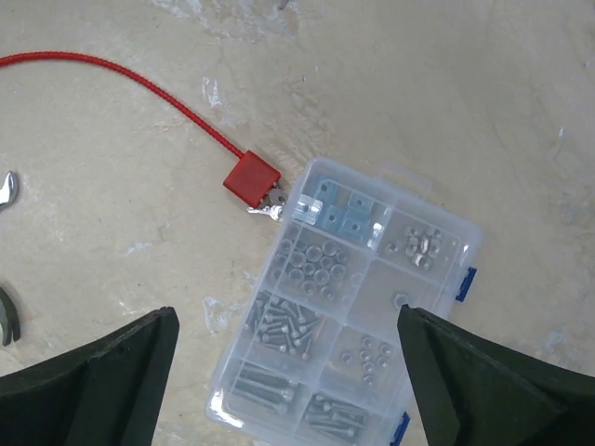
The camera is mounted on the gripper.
the surface at (242, 172) observed depth (inches) ... 11.8
direct distance the surface at (242, 172)–the surface at (521, 80) (inches) ... 9.4
estimated depth of the surface at (377, 361) (inches) ... 11.5
